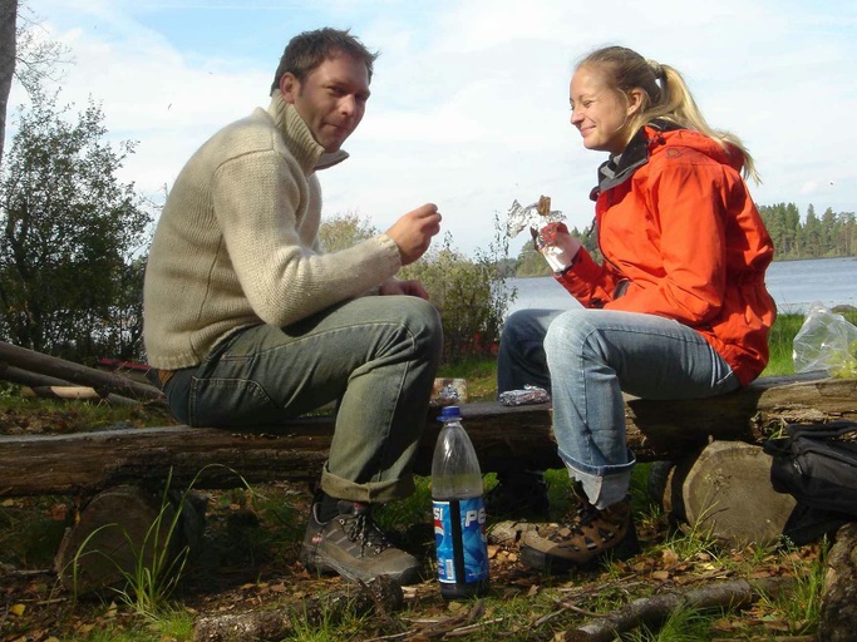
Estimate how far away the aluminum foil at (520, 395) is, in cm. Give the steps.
Endpoints: (498, 398), (548, 393)
True size ≈ 20.5 cm
Apparent size = √((548 - 498)² + (398 - 393)²) = 50 px
Focal length ≈ 940 px
Distance = focal length × true size / apparent size = 940 × 20.5 / 50 = 385.4 cm
